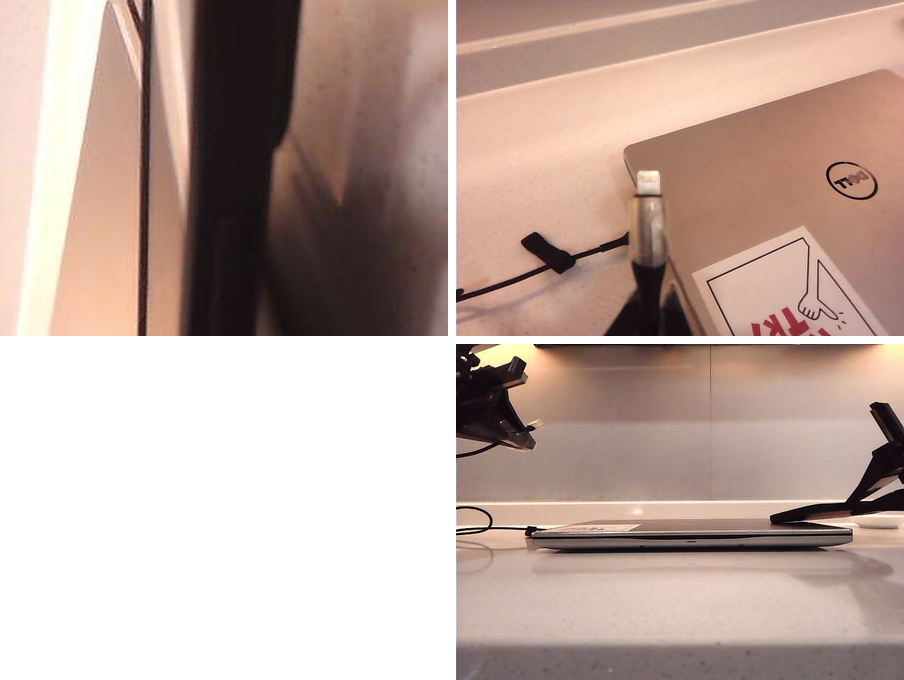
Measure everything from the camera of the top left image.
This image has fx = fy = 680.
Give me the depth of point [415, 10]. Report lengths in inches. 3.9 inches.
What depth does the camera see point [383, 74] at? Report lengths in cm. 10.7 centimetres.
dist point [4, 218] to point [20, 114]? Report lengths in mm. 121 millimetres.
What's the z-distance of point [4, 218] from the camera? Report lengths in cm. 50.2 centimetres.
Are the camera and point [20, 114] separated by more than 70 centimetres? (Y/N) N.
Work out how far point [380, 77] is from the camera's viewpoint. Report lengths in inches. 4.2 inches.
